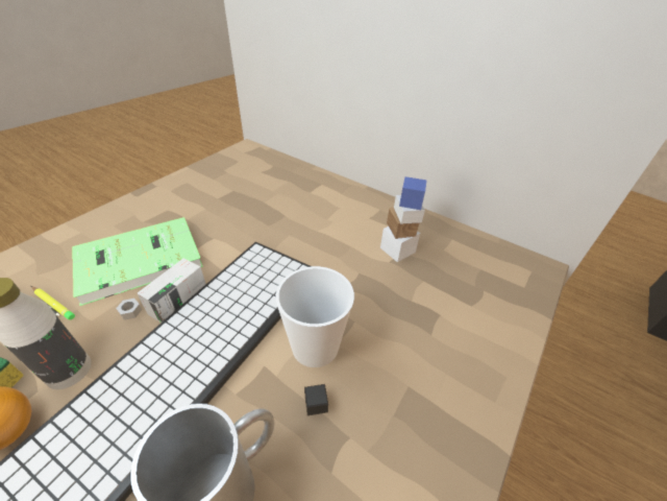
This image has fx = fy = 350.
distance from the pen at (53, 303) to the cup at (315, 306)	14.8 inches.
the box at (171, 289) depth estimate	18.9 inches.
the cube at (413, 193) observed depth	20.8 inches.
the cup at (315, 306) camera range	18.6 inches.
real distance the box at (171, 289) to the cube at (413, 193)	14.6 inches.
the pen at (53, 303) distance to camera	19.8 inches.
